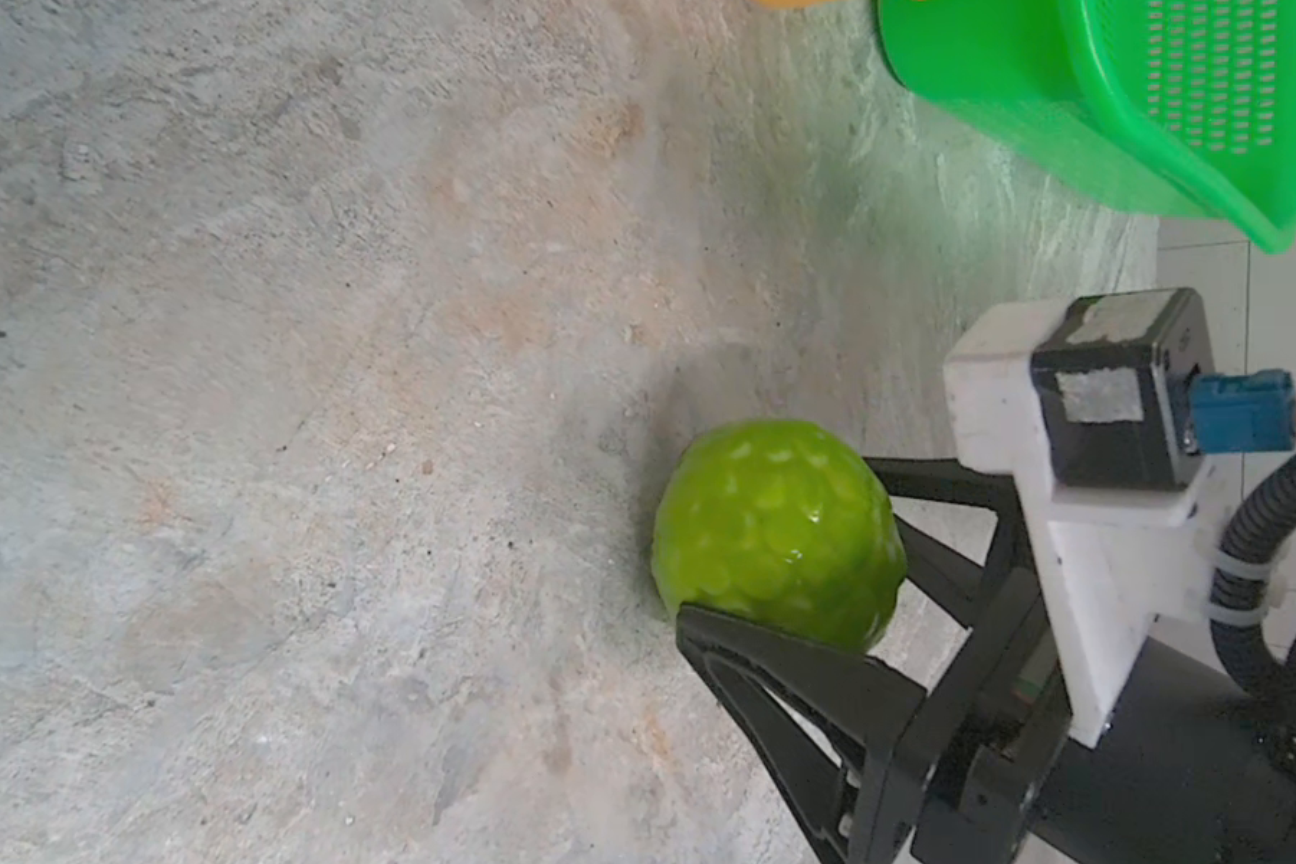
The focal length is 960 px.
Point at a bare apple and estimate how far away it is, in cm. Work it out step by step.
Location: (777, 548)
Edges: (659, 502), (902, 551)
Span in the image = √((902 - 659)² + (551 - 502)²) = 248 px
Physical span ≈ 7.1 cm
Depth = focal length × physical span / span in the image = 960 × 7.1 / 248 = 27.5 cm
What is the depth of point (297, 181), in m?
0.22
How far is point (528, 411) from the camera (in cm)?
26.7
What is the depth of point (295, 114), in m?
0.22
